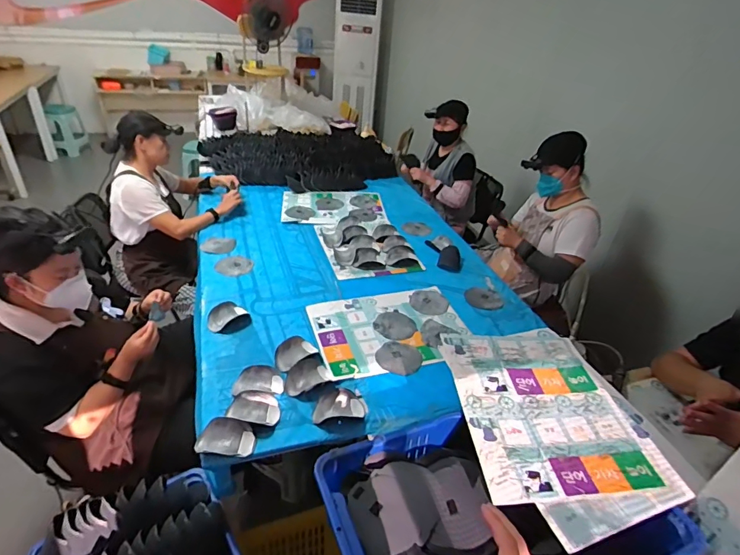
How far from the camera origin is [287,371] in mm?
1317

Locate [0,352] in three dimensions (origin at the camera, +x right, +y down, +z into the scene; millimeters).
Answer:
(-961, 195, 1137)

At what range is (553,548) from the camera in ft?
2.827

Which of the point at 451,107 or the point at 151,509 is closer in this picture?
the point at 151,509

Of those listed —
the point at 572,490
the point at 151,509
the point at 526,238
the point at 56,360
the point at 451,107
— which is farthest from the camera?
the point at 451,107

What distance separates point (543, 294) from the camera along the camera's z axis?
2.281 meters

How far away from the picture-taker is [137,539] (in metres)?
1.037

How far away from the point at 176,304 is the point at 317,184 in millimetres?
1000

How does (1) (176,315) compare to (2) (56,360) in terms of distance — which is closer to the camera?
(2) (56,360)

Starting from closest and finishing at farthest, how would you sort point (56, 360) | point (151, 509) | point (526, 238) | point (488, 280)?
1. point (151, 509)
2. point (56, 360)
3. point (488, 280)
4. point (526, 238)

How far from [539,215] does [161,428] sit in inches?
72.27

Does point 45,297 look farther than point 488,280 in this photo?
No

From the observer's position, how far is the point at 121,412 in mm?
1309

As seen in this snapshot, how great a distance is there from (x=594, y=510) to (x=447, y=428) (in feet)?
1.112

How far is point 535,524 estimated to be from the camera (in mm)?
897

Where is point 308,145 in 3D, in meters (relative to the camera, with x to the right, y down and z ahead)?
(-0.391, -0.841, 2.794)

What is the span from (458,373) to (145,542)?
854 mm

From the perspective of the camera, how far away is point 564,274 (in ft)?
6.577

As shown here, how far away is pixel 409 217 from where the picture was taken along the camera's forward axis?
2.344 m

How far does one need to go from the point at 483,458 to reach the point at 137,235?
1799mm

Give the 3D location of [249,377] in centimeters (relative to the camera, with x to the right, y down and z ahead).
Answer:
(-35.7, 29.5, 129.6)

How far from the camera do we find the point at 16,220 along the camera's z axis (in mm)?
1125

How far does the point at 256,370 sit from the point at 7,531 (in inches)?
53.78
